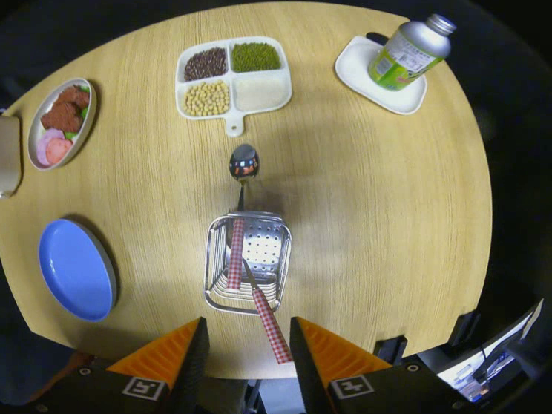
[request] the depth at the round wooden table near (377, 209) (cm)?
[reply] Roughly 29.6 centimetres.
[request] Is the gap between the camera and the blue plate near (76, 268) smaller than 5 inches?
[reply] No.
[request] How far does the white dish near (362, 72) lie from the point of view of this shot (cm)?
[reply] Roughly 28.7 centimetres.
